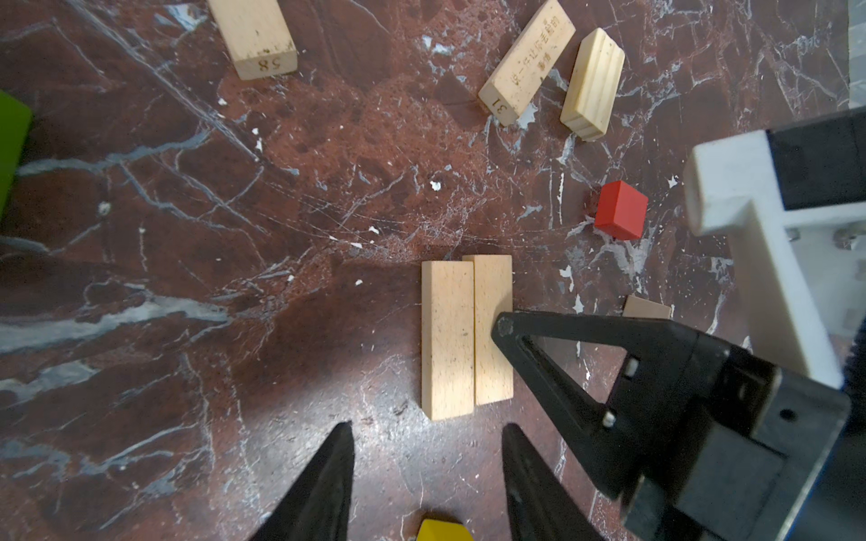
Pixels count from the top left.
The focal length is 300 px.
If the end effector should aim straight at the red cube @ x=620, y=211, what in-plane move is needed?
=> right 13.2 centimeters / up 2.8 centimeters
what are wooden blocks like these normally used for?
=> they're normally used for stacking and building games.
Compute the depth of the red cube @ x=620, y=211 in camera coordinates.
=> roughly 20.7 centimeters
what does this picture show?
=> it shows robot grippers over a marbled brown surface with wooden blocks and a few colored pieces on it.
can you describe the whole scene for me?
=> several pale wooden blocks are scattered on a dark reddish-brown marbled surface, with two of them standing or lying side by side near the middle. there's a small red block on the right, plus bits of a green and a yellow object at the edges. black gripper fingers show at the bottom, and a black and white robot arm or gripper reaches in from the right.
